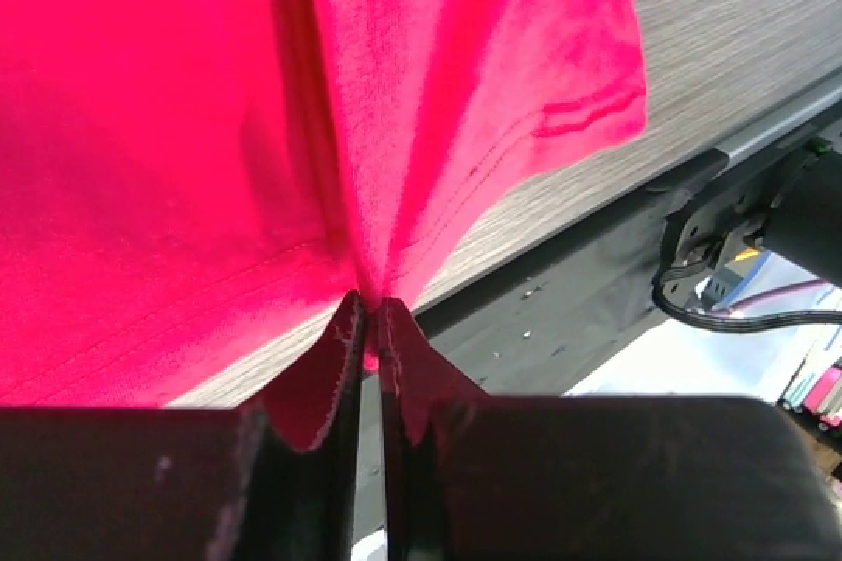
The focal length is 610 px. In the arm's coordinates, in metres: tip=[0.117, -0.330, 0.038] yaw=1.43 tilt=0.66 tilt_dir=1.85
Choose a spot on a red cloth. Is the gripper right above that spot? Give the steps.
Red cloth: at (207, 94)
Spot straight below the gripper: (323, 256)
Offset right in the picture: about -0.023 m
Offset up in the picture: about 0.051 m
Picture right, in the arm's axes = (cos(yaw), sin(yaw)) = (cos(1.43), sin(1.43)) = (0.140, 0.990)
Picture up, in the arm's axes = (-sin(yaw), cos(yaw)) = (-0.990, 0.140)
Move = offset right * picture right + offset up * picture up = -0.023 * (0.140, 0.990) + 0.051 * (-0.990, 0.140) = (-0.054, -0.016) m
Target = tip + move = (0.117, -0.330) + (-0.054, -0.016) = (0.063, -0.346) m
Length of the move = sqrt((-0.054)^2 + (-0.016)^2) = 0.056 m
Lined up (within 0.02 m)? 0.056 >= 0.02, so no
